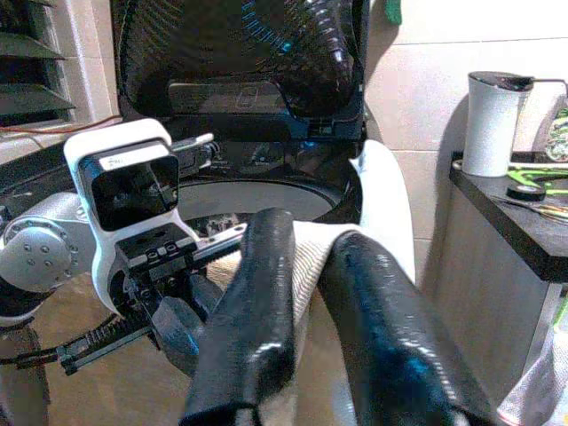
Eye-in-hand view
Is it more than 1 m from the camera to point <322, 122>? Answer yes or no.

No

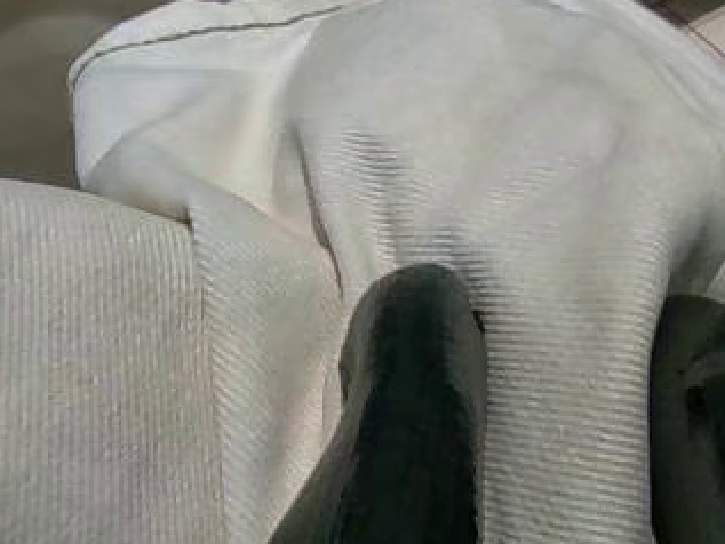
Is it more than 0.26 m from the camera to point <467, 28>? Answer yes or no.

No

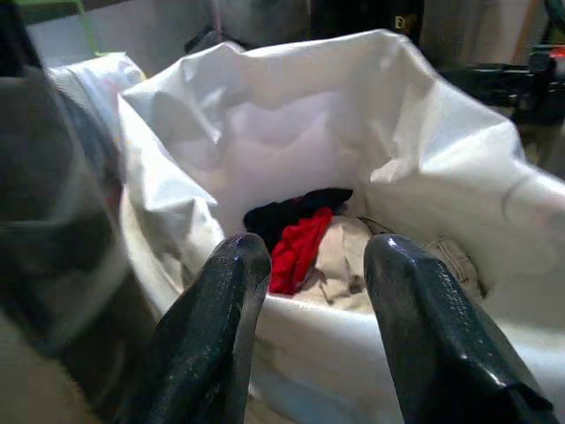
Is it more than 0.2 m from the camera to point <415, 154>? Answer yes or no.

Yes

